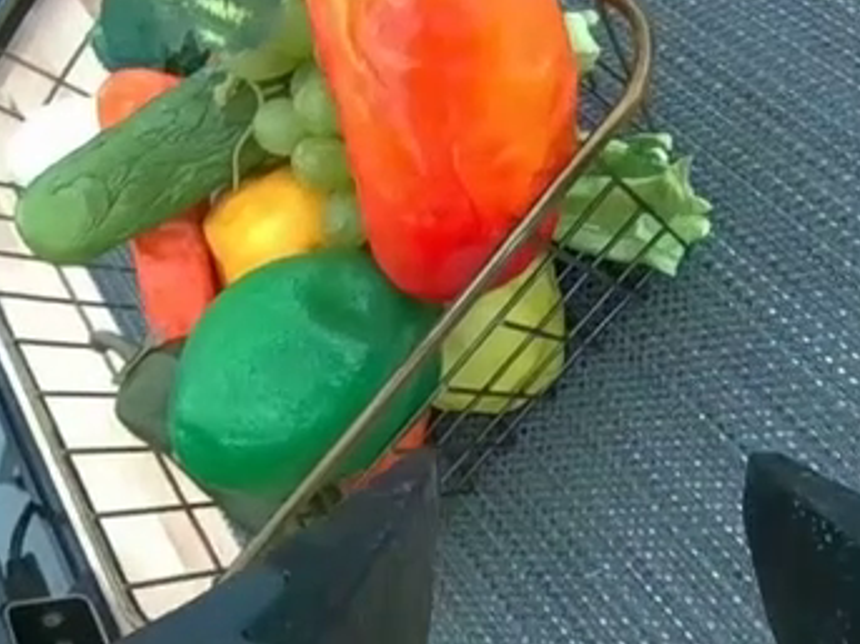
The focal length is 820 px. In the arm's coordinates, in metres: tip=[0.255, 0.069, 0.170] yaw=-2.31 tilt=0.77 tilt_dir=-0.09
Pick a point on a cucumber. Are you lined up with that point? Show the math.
Cucumber: pixel (149, 166)
Going straight down, the gripper lands at: (843, 512)
Error right in the image ≈ -0.171 m
Error up in the image ≈ 0.104 m
Image right, in the arm's axes = (cos(yaw), sin(yaw)) = (cos(-2.31), sin(-2.31)) = (-0.674, -0.739)
Image up, in the arm's axes = (-sin(yaw), cos(yaw)) = (0.739, -0.674)
Move = error right × image right + error up × image up = -0.171 × (-0.674, -0.739) + 0.104 × (0.739, -0.674) = (0.192, 0.056) m
New position = tip + move = (0.255, 0.069) + (0.192, 0.056) = (0.447, 0.125) m
Distance to move = √(0.192² + 0.056²) = 0.200 m
Lined up (within 0.02 m)? 0.200 ≥ 0.02, so no
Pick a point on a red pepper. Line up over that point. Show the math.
Red pepper: pixel (445, 53)
Going straight down, the gripper lands at: (843, 512)
Error right in the image ≈ -0.047 m
Error up in the image ≈ 0.094 m
Image right, in the arm's axes = (cos(yaw), sin(yaw)) = (cos(-2.31), sin(-2.31)) = (-0.674, -0.739)
Image up, in the arm's axes = (-sin(yaw), cos(yaw)) = (0.739, -0.674)
Move = error right × image right + error up × image up = -0.047 × (-0.674, -0.739) + 0.094 × (0.739, -0.674) = (0.101, -0.029) m
New position = tip + move = (0.255, 0.069) + (0.101, -0.029) = (0.356, 0.040) m
Distance to move = √(0.101² + (-0.029)²) = 0.105 m
Lined up to begin with (within 0.02 m)? 0.105 ≥ 0.02, so no
